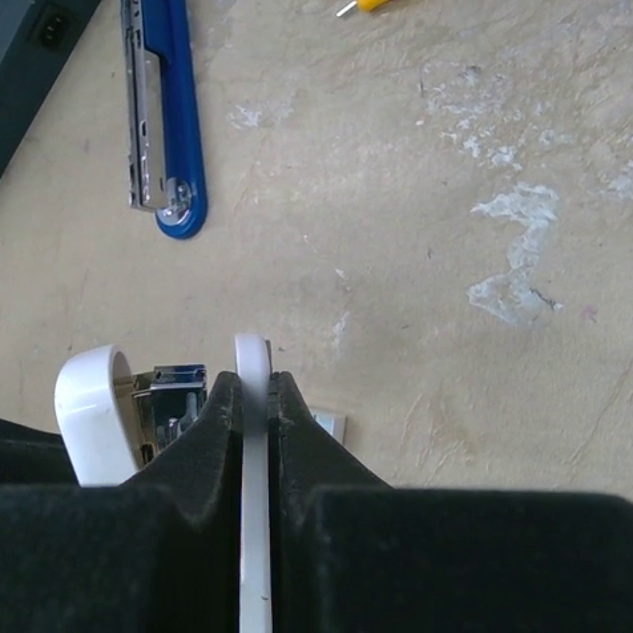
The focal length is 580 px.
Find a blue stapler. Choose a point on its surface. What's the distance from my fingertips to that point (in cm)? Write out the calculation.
Where the fingertips would meet: pixel (257, 382), depth ~ 15.0 cm
Blue stapler: pixel (170, 115), depth ~ 33.8 cm
Forward = object depth - fingertip depth = 33.8 - 15.0 = 18.8 cm
Right of the fingertips ~ -5.3 cm
Down from the fingertips ~ -13.7 cm
Distance = sqrt(forward**2 + right**2 + down**2) = sqrt(18.8**2 + (-5.3)**2 + (-13.7)**2) = 23.9 cm
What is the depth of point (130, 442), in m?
0.149
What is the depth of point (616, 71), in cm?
21.8
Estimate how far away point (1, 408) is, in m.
0.465
